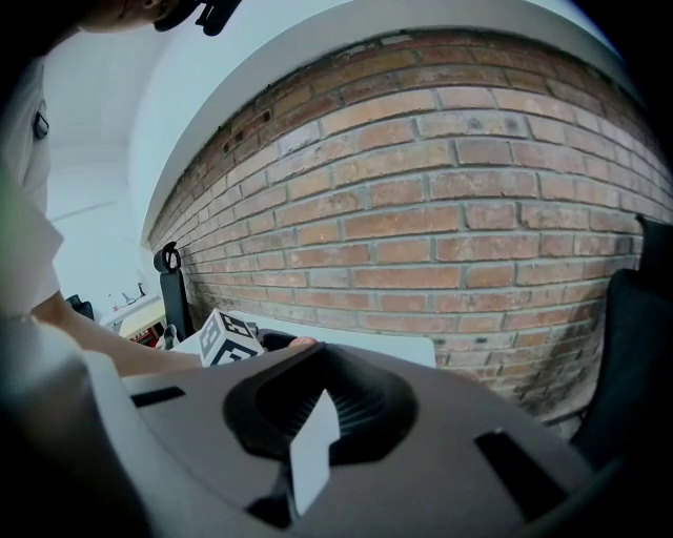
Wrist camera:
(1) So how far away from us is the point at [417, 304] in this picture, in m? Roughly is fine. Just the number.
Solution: 0.32
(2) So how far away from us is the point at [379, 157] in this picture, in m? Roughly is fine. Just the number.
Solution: 0.26
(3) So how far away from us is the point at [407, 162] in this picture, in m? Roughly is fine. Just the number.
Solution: 0.24
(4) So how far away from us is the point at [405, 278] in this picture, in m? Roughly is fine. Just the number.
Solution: 0.32
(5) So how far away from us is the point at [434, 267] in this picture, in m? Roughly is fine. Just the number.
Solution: 0.29
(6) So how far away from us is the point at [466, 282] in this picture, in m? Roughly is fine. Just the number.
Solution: 0.27
